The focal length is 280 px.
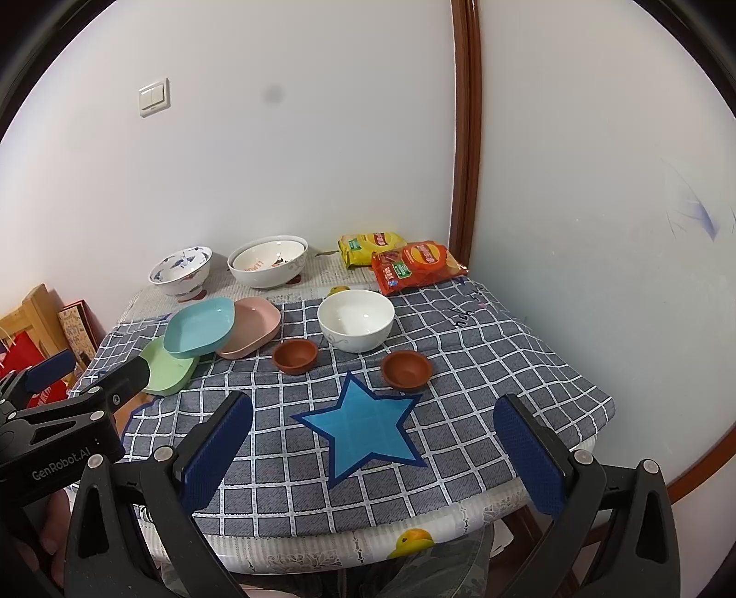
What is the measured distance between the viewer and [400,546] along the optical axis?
225 millimetres

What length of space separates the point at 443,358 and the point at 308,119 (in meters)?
0.617

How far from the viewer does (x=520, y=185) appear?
53.9cm

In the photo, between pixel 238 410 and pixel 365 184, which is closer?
pixel 238 410

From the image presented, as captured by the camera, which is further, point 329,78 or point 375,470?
point 329,78

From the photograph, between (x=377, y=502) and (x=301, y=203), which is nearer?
(x=377, y=502)

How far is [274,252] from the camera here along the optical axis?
2.266 feet

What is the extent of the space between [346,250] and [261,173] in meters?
0.299

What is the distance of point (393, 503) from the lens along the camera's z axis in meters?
0.260

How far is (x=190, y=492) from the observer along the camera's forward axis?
2.27 inches

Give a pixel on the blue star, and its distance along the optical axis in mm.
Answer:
(363, 428), 341 mm

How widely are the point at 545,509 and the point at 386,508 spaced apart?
0.812 feet

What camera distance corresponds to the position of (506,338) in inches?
18.15

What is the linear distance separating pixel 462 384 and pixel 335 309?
24.3 cm

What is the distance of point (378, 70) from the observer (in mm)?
515

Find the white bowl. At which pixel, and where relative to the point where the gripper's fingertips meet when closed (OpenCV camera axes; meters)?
[355,320], offset (-0.032, -0.025, 0.361)

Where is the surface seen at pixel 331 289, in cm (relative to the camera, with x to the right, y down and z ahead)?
(-8.8, -5.1, 59.0)

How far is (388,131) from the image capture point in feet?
2.039

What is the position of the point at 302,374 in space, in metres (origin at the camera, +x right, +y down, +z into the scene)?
(-0.105, 0.090, 0.404)
